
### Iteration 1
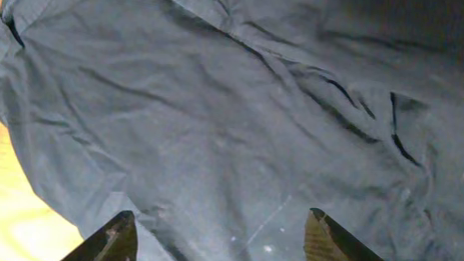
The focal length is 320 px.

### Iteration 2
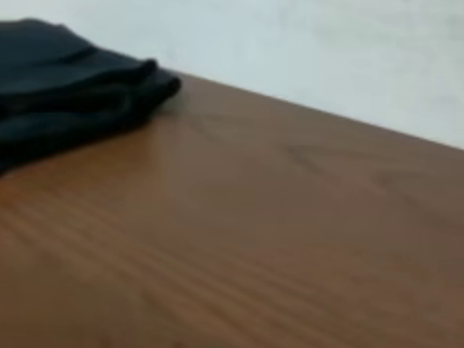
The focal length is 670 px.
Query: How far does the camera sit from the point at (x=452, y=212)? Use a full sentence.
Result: The point at (x=452, y=212) appears at a camera distance of 50.6 centimetres.
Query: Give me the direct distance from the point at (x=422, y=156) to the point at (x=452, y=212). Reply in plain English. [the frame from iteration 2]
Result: Straight-line distance, the point at (x=422, y=156) to the point at (x=452, y=212): 10.2 centimetres.
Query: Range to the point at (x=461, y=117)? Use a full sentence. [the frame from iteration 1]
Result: Relative to the camera, the point at (x=461, y=117) sits at a depth of 21.1 centimetres.
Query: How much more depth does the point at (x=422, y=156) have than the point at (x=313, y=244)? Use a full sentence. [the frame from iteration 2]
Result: The additional distance from the camera to the point at (x=422, y=156), beyond the point at (x=313, y=244), is 12.9 centimetres.
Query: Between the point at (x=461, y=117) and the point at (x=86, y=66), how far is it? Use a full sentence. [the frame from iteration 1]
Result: The distance from the point at (x=86, y=66) to the point at (x=461, y=117) is 28.9 centimetres.
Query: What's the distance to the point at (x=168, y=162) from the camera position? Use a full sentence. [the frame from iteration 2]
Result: By my estimate, the point at (x=168, y=162) is 58.3 centimetres from the camera.
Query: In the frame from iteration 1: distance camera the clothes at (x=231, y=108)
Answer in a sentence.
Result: The camera's distance to the clothes at (x=231, y=108) comes out to 25.1 centimetres.
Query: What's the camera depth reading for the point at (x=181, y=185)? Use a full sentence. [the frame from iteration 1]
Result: The point at (x=181, y=185) lies at roughly 27.2 centimetres from the camera.
